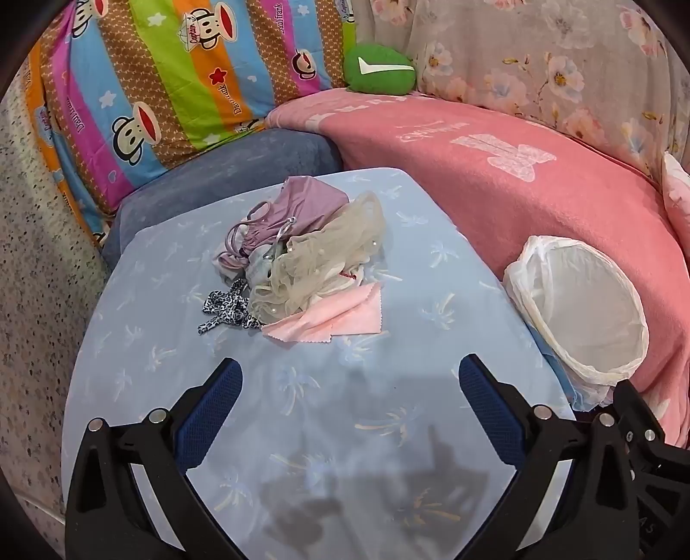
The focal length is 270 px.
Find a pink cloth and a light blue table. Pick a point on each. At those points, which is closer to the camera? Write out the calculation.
Pink cloth: pixel (341, 318), depth ≈ 27.6 cm
Light blue table: pixel (302, 431), depth ≈ 20.3 cm
Depths: 20.3 < 27.6
Closer to the camera: light blue table
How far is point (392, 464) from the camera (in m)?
0.178
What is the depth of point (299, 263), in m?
0.248
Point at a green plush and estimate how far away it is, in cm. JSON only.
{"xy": [379, 68], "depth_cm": 95.2}
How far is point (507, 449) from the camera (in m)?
0.061
